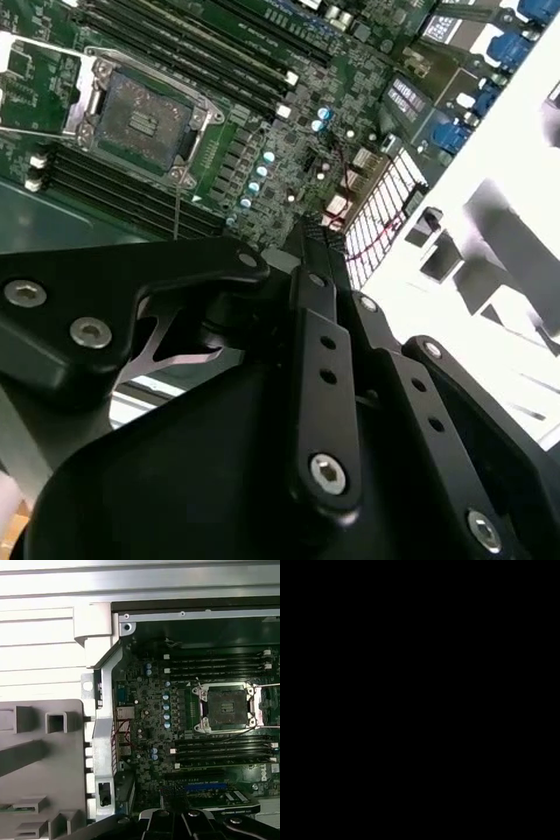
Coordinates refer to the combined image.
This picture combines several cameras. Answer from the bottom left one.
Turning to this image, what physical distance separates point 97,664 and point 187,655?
0.176 m

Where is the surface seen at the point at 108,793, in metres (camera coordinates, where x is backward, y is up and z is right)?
(-0.212, -0.081, -0.027)

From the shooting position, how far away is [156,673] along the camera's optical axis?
0.362 metres

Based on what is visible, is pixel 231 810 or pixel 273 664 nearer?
pixel 231 810

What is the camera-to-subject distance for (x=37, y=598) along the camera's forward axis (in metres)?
0.397

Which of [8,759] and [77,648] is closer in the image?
[8,759]

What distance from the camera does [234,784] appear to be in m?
0.350

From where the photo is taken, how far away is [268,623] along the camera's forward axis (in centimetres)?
23.8

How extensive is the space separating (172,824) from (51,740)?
318 mm

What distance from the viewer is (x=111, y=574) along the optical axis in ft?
1.281

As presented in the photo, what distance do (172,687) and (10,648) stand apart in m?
0.263

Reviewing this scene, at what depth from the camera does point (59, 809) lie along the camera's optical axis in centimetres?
37.8

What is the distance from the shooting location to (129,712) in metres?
0.333

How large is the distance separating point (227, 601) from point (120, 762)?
0.237 m

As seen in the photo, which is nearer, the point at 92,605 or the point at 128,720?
the point at 92,605

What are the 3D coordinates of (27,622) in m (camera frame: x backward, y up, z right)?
(-0.397, 0.123, -0.177)

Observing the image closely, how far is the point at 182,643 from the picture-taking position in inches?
13.30

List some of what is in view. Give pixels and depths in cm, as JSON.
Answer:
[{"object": "socket", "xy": [226, 709], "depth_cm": 35.3}]
